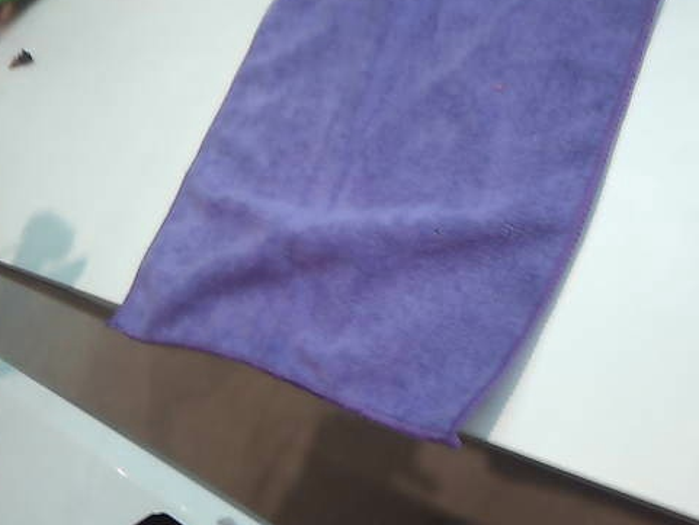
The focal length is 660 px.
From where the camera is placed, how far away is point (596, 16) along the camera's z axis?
0.362 meters

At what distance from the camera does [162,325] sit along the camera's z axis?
43.0 centimetres

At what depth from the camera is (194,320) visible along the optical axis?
1.368 feet

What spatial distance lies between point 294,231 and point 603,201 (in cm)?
16.4

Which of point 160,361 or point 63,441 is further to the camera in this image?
point 160,361

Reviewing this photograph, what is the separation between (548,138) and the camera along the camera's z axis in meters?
0.343

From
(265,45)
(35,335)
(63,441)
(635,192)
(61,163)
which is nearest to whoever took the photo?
(635,192)

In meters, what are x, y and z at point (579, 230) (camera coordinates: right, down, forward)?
(0.105, -0.015, 0.311)

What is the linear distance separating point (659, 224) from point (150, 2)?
1.790ft

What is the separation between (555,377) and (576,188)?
0.305 feet

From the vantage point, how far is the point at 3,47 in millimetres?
819

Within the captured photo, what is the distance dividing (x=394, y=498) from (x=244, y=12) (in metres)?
0.840

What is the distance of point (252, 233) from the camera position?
412 millimetres

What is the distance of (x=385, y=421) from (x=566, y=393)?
8.2cm

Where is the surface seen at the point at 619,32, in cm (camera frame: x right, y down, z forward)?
(13.7, -11.7, 35.0)

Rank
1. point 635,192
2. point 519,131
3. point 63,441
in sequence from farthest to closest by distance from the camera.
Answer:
point 63,441 > point 519,131 > point 635,192

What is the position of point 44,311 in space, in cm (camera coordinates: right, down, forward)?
(-89.3, 14.4, 189.0)

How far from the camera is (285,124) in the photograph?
45.6 centimetres

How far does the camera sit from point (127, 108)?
0.586 metres

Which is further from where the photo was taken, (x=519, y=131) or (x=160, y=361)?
(x=160, y=361)

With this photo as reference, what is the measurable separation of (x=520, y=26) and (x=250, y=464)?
1088 millimetres

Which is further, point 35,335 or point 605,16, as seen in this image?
point 35,335

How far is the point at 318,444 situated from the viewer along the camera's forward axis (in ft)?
4.033
